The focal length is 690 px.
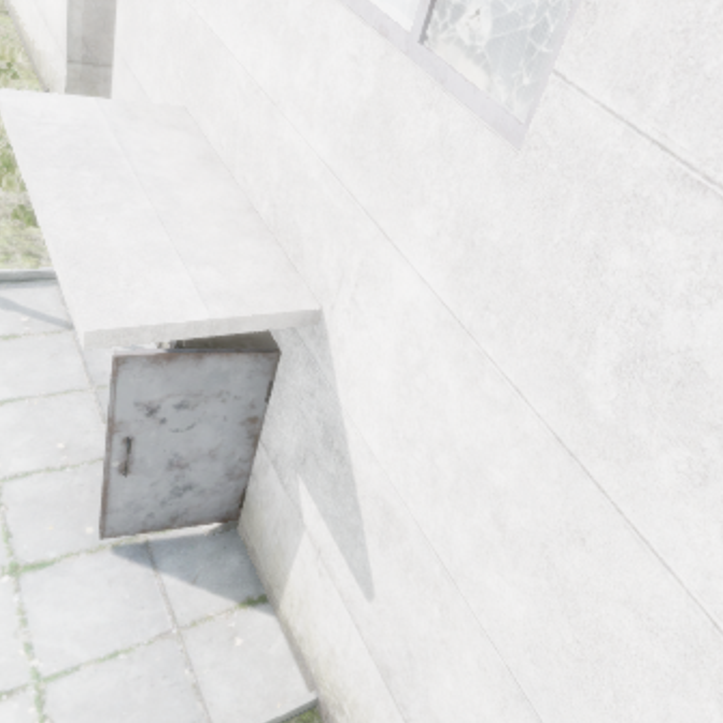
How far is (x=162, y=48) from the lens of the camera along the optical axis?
730 centimetres

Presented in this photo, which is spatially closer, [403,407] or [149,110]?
[403,407]

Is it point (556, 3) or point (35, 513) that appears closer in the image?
point (35, 513)

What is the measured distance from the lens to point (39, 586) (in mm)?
6360

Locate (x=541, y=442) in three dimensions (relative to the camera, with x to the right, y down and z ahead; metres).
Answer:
(0.87, 0.38, 3.23)

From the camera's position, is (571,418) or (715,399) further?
(571,418)

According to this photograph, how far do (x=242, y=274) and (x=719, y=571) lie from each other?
3672 mm

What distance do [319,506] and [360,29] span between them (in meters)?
3.40

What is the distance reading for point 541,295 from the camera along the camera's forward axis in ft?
10.2

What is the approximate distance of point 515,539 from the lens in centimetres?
350

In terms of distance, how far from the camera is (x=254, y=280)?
5.05 meters

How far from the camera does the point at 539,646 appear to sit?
3.46 m

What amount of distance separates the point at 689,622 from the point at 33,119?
19.5ft

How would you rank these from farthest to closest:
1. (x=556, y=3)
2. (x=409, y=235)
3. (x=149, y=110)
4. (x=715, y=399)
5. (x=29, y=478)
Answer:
1. (x=556, y=3)
2. (x=29, y=478)
3. (x=149, y=110)
4. (x=409, y=235)
5. (x=715, y=399)

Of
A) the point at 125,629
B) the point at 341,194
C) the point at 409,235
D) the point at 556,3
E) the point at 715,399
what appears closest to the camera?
the point at 715,399

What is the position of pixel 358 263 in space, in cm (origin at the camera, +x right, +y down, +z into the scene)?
(1, -64, 450)

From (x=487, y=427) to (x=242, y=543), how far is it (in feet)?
13.5

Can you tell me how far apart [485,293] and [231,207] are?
2948 mm

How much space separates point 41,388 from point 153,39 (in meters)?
3.83

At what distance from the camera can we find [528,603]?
11.4 feet

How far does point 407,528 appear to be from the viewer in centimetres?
440

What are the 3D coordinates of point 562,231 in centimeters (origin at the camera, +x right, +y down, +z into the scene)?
(90, -58, 293)

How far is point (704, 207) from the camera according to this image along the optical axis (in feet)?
7.57
